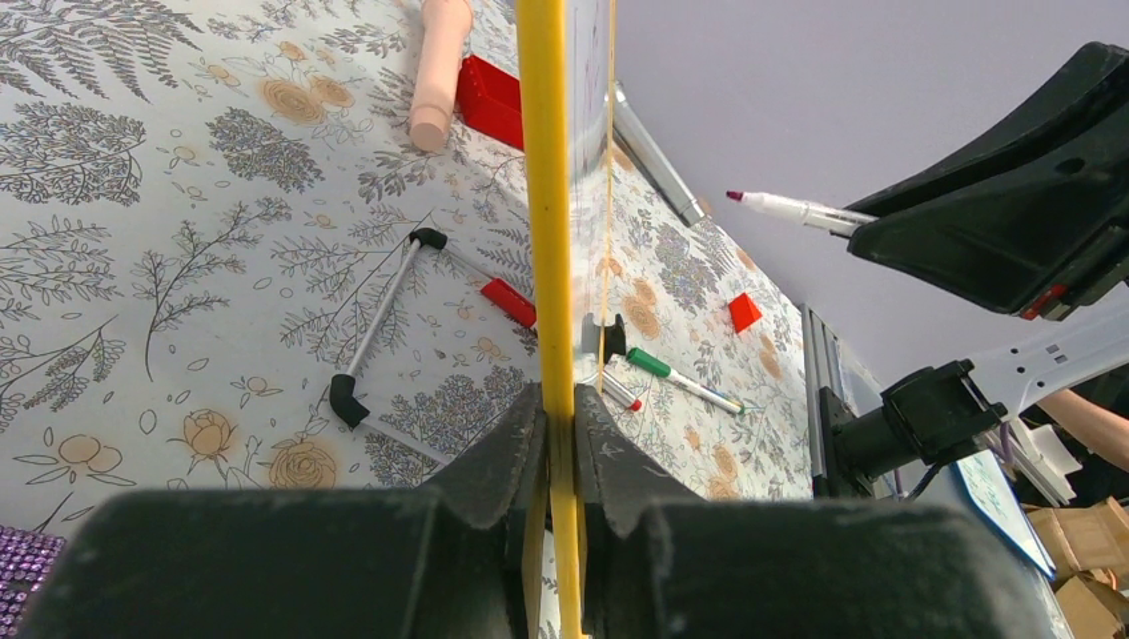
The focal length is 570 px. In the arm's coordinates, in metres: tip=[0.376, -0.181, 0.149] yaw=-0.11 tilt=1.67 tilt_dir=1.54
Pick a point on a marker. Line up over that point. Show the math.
Marker: pixel (641, 358)
Going straight down, the gripper lands at: (345, 577)
Error right in the picture ≈ 0.178 m
Error up in the picture ≈ 0.220 m
Picture right, in the arm's axes = (cos(yaw), sin(yaw)) = (cos(-0.11), sin(-0.11)) = (0.994, -0.110)
Picture up, in the arm's axes = (-sin(yaw), cos(yaw)) = (0.110, 0.994)
Move = error right × picture right + error up × picture up = 0.178 × (0.994, -0.110) + 0.220 × (0.110, 0.994) = (0.201, 0.199) m
Goal = tip + move = (0.376, -0.181) + (0.201, 0.199) = (0.577, 0.018) m
Distance to move = √(0.201² + 0.199²) = 0.283 m
Already lined up (within 0.02 m)? 0.283 ≥ 0.02, so no
